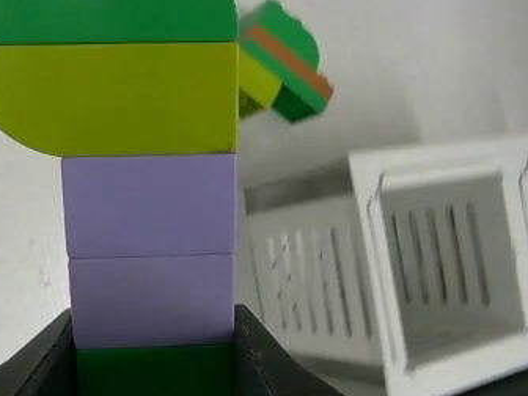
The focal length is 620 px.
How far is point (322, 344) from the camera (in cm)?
29.5
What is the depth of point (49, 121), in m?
0.11
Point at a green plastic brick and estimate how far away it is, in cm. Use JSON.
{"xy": [175, 385], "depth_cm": 12.6}
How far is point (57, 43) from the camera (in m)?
0.10
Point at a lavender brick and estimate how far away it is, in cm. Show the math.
Location: (131, 205)
Edge pixels: (64, 208), (235, 204)
Span in pixels = √((235 − 64)² + (208 − 204)²) = 171 px
Physical span ≈ 3.1 cm
Distance = focal length × physical span ÷ span in pixels = 620 × 3.1 ÷ 171 = 11.2 cm
